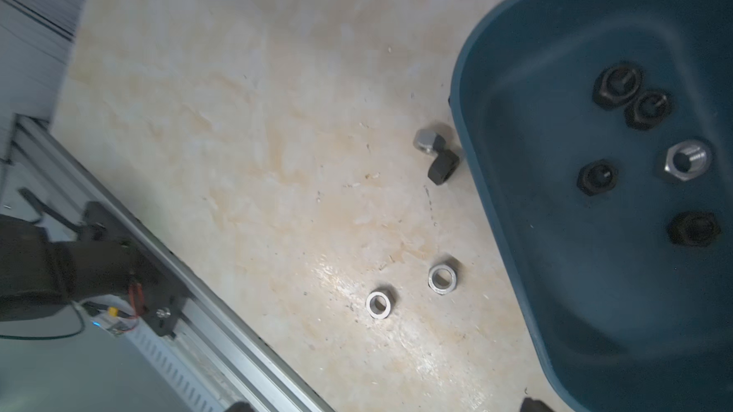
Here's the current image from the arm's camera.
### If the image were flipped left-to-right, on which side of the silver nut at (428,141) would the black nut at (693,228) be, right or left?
left

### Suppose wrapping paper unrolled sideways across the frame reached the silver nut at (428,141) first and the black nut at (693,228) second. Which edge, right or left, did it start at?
left

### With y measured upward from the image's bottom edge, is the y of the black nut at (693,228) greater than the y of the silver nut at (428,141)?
no

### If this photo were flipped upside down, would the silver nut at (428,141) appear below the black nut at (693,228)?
yes

